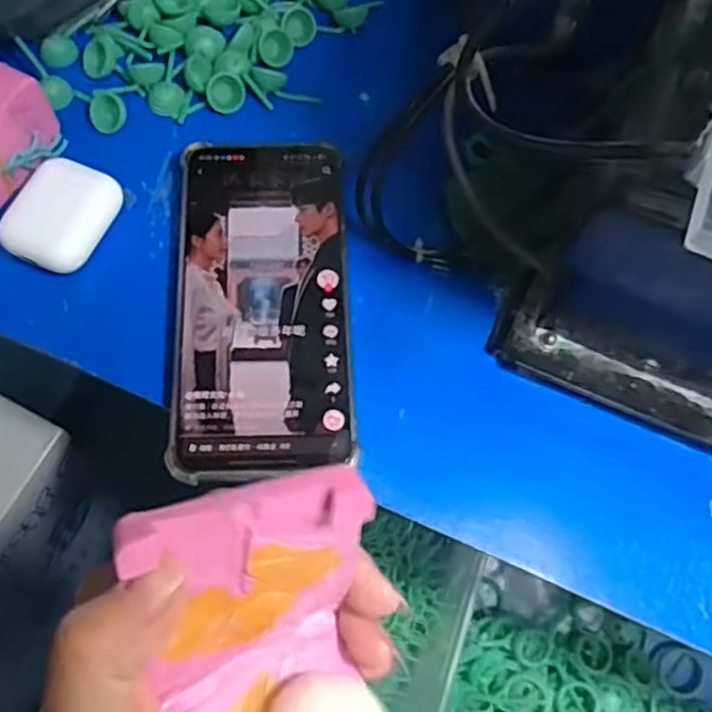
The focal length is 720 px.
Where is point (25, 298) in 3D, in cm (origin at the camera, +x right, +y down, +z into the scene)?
(-14.7, -2.5, 30.9)

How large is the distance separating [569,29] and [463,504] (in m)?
0.222

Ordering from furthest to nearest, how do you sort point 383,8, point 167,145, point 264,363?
point 383,8 > point 167,145 > point 264,363

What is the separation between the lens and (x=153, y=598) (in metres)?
0.176

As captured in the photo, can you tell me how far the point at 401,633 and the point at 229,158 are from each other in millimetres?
263

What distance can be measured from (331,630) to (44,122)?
25.7 cm

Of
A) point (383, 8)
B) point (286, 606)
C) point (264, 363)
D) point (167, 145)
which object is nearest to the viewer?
point (286, 606)

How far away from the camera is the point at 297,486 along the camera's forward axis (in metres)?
0.194

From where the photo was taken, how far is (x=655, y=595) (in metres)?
0.295

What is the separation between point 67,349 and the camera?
1.028 ft

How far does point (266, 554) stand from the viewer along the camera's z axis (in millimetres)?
200

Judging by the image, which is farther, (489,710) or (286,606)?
(489,710)

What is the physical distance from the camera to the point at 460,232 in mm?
342

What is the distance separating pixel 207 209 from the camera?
0.328 m

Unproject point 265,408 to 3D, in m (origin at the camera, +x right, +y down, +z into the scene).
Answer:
(-0.038, 0.022, 0.297)

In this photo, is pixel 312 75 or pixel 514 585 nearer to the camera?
pixel 312 75

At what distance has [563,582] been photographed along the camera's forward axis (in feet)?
0.969

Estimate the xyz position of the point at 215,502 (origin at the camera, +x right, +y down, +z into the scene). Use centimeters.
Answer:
(-3.7, 3.8, 18.7)

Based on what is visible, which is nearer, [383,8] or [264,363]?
[264,363]

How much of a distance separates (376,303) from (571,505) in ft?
0.390

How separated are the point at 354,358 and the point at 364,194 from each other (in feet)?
0.243

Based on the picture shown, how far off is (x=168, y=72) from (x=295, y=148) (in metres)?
0.085

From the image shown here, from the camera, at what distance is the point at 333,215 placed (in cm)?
33.3
